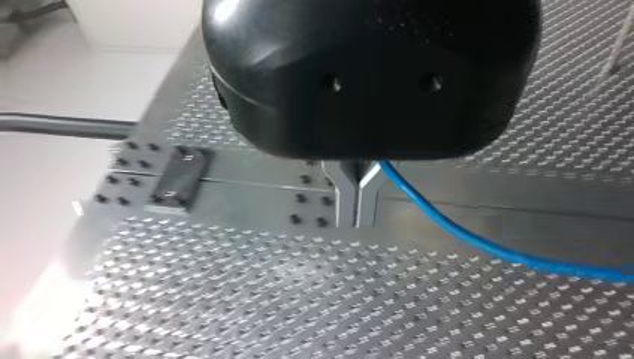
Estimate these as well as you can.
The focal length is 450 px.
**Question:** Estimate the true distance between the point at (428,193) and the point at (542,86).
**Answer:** About 0.249 m.

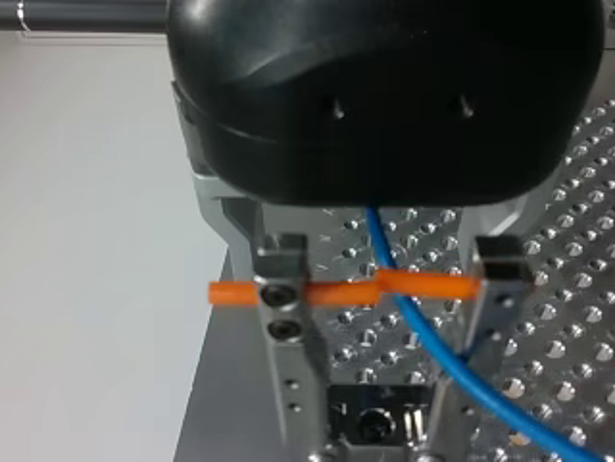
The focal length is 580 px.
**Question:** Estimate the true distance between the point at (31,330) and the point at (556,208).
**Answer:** About 0.272 m.

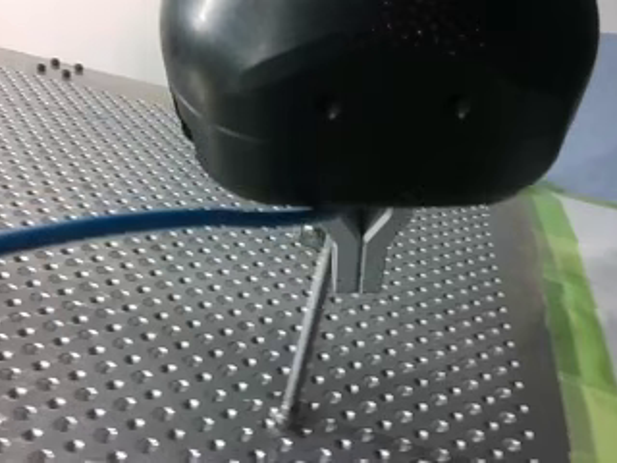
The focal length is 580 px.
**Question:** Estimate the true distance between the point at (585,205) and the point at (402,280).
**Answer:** About 0.327 m.

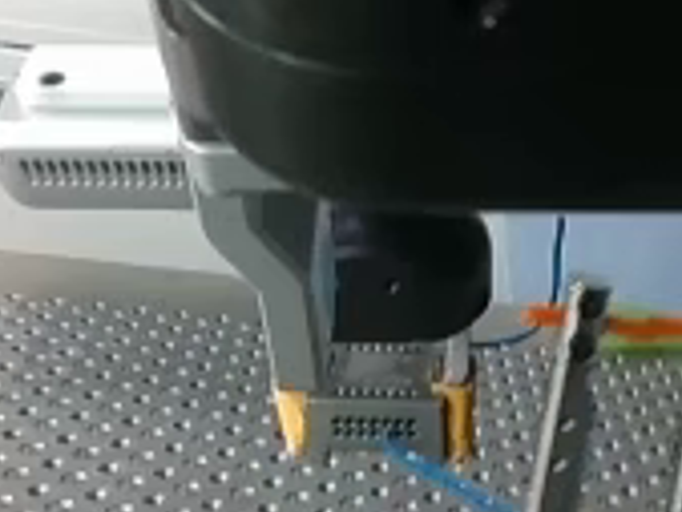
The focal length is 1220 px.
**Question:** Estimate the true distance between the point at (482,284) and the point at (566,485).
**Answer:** About 0.186 m.

